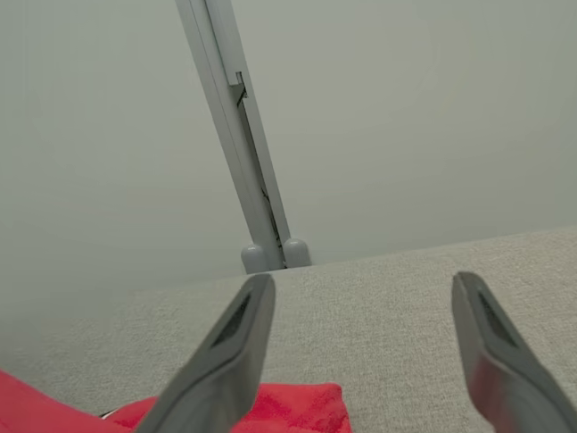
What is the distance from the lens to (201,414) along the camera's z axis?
74 mm

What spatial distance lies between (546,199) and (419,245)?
0.697ft

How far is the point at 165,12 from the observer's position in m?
0.624

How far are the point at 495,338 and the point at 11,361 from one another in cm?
37.7

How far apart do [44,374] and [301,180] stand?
441 millimetres

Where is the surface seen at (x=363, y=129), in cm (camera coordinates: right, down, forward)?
(11.0, -12.7, 64.3)

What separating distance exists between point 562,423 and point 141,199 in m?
0.718

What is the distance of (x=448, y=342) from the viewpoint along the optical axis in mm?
254

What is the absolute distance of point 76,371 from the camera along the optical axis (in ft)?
1.029

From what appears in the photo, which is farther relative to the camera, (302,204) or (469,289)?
(302,204)

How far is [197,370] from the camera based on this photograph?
0.269ft

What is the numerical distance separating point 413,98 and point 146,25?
374mm

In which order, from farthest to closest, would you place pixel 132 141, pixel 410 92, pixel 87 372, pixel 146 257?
pixel 146 257 → pixel 132 141 → pixel 410 92 → pixel 87 372

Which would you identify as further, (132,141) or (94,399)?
(132,141)

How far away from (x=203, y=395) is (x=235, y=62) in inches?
24.06

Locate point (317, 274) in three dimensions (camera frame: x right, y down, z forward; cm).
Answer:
(2.5, 5.1, 38.2)

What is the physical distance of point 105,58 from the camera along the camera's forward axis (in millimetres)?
654

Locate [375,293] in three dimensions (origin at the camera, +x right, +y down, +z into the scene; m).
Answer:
(0.066, 0.059, 0.327)

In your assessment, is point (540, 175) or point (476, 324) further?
point (540, 175)

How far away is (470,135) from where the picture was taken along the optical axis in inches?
24.62

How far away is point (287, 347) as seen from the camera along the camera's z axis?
28.4 centimetres

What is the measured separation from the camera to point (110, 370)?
30.6cm

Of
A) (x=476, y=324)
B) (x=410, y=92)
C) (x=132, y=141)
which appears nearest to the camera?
(x=476, y=324)
